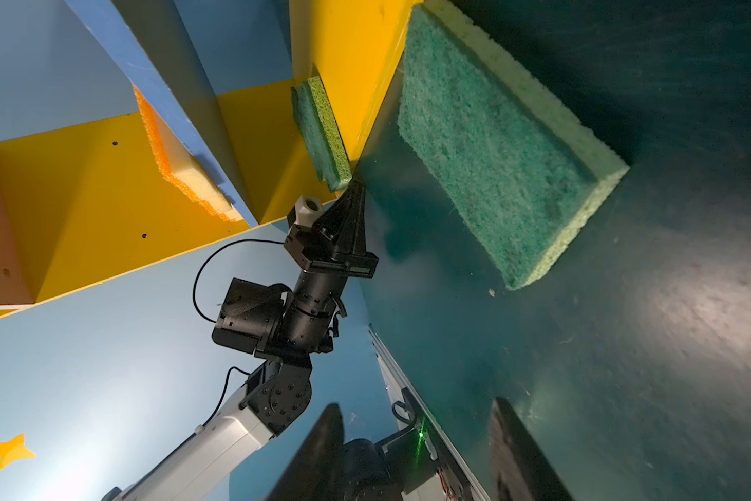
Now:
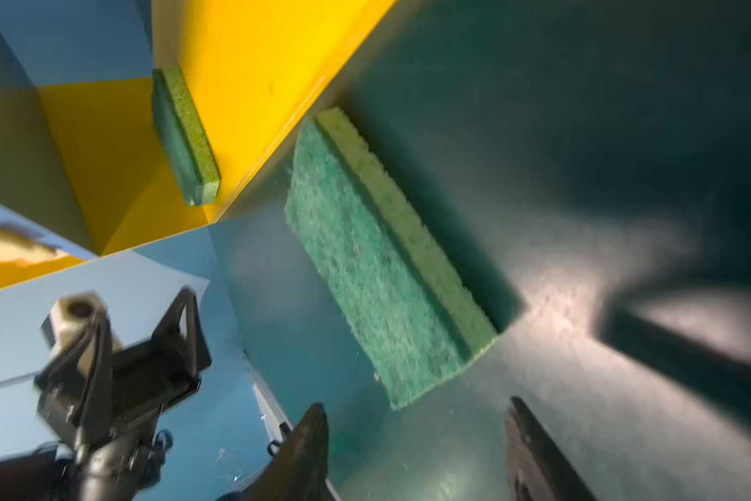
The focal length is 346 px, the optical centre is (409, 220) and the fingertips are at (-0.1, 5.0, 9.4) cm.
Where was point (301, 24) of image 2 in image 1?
out of view
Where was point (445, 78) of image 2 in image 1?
out of view
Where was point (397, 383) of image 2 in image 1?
[513, 257]
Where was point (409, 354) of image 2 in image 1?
[524, 213]
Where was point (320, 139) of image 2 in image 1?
[425, 19]
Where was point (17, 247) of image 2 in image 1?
[208, 185]
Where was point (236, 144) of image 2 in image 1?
[355, 94]
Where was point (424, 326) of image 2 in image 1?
[538, 163]
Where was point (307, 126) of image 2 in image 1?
[414, 15]
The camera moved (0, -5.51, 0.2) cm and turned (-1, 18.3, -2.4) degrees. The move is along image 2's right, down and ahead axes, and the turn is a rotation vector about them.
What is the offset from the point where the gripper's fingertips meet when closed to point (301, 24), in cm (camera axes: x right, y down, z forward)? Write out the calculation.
Same point in image 1: out of view, so can't triangulate
Estimated depth ~ 14.7 cm
Right of the camera ~ -4.6 cm
Down from the camera ~ -7.7 cm
From the fingertips = (right, down, depth) - fingertips = (-4.6, -7.7, 14.7) - (-0.1, 5.0, 9.4) = (-4.5, -12.7, 5.3) cm
Between the fingers? no
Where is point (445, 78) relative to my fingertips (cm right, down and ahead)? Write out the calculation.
Same point in image 1: out of view, so can't triangulate
Estimated depth ~ 11.2 cm
Right of the camera ~ 1.1 cm
Down from the camera ~ -4.3 cm
From the fingertips = (right, down, depth) - fingertips = (1.1, -4.3, 11.2) - (-0.1, 5.0, 9.4) = (1.2, -9.3, 1.8) cm
Between the fingers? no
